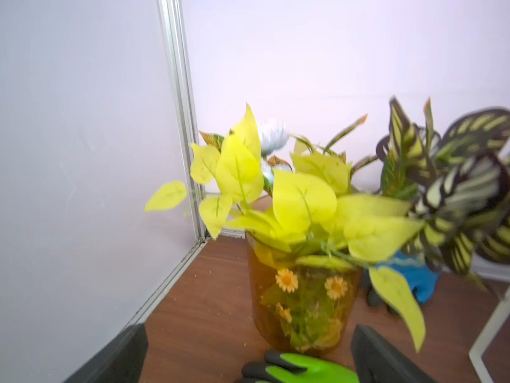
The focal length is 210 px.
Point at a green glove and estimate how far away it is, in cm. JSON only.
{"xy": [285, 367], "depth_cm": 26.7}
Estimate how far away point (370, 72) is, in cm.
36.5
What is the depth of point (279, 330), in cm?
28.5
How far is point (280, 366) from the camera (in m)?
0.27
